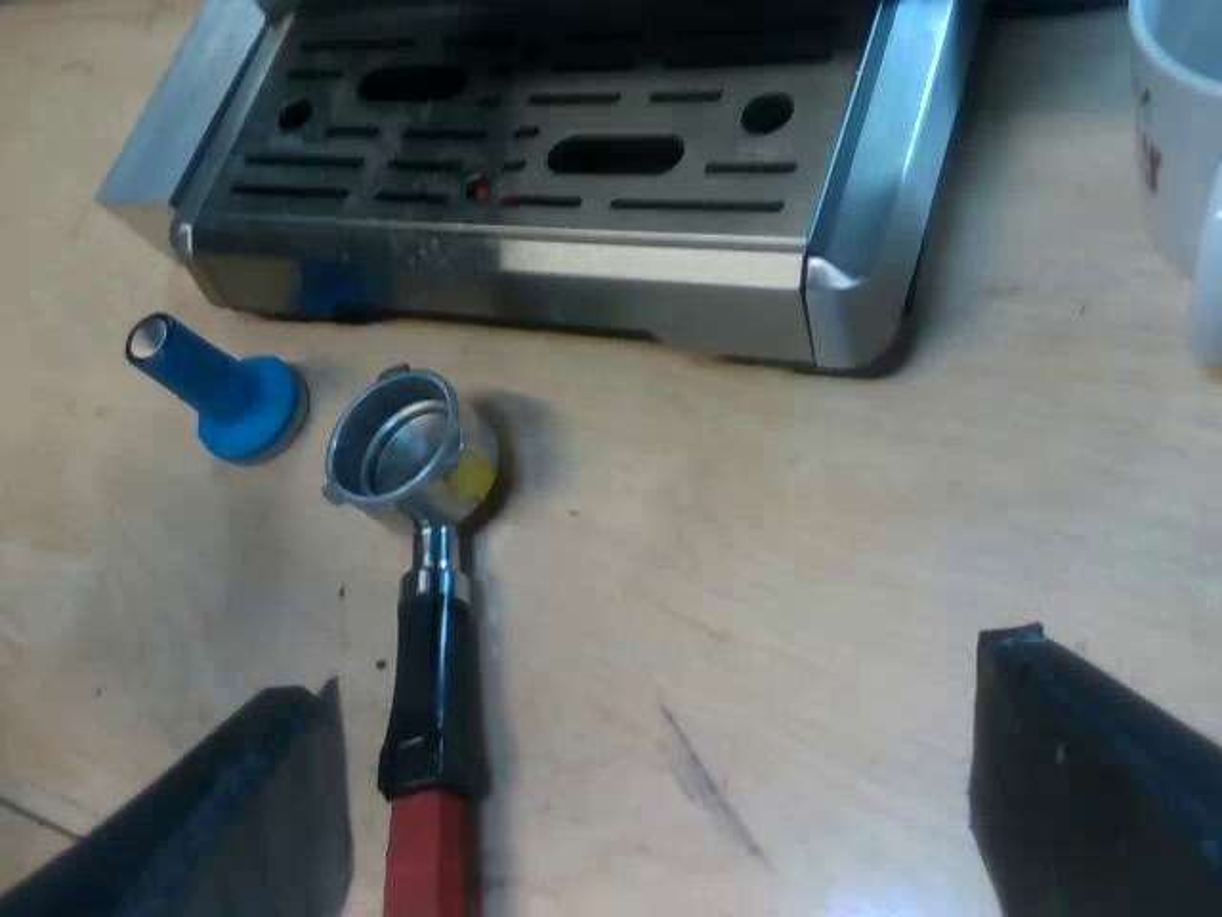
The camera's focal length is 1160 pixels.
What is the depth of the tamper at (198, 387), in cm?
46.4
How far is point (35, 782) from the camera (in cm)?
48.5
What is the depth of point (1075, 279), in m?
0.403
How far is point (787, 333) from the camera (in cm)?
39.9
